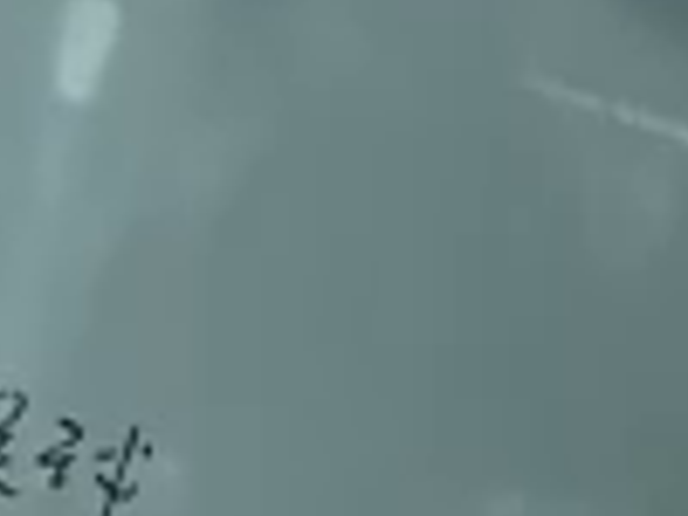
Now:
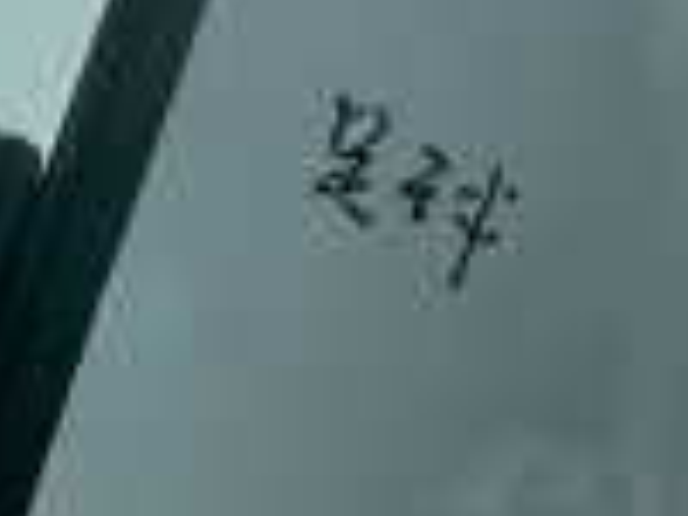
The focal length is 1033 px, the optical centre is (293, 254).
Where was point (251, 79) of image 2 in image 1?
out of view
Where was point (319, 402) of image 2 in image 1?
out of view
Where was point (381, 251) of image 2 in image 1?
out of view
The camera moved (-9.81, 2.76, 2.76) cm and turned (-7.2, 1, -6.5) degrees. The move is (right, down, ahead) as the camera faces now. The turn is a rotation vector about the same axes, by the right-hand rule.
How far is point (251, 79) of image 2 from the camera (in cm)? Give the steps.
Match in image 1: out of view, so can't triangulate
Depth ~ 23.0 cm
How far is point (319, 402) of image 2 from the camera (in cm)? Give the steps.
Match in image 1: out of view, so can't triangulate
Depth ~ 22.8 cm
